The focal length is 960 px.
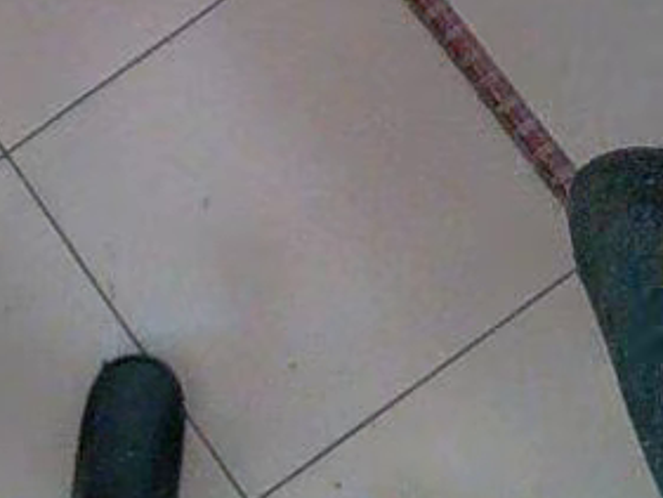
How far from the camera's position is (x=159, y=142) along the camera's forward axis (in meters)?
0.658

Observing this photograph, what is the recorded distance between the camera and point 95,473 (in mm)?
613

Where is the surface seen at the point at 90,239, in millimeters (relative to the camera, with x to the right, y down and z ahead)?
(-167, -6, 655)

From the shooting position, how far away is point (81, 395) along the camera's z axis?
0.658 meters

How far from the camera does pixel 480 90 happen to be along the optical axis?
2.234 feet

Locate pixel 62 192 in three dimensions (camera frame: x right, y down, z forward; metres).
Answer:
(-0.187, -0.039, 0.652)

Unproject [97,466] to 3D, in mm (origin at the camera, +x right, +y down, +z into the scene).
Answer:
(-149, 138, 614)

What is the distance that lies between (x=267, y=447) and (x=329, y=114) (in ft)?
0.757

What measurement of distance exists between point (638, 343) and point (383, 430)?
1.952 ft

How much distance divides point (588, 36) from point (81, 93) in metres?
0.358

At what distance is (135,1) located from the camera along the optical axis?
65.3 centimetres

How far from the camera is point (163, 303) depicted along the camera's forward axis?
663mm

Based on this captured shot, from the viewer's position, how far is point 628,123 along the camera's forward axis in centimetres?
69.7

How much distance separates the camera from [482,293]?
68.2cm

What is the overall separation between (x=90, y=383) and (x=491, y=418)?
27.2 cm

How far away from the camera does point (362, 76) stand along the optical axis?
0.668 meters

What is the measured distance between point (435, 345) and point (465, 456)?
76mm

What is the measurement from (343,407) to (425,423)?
0.056 m
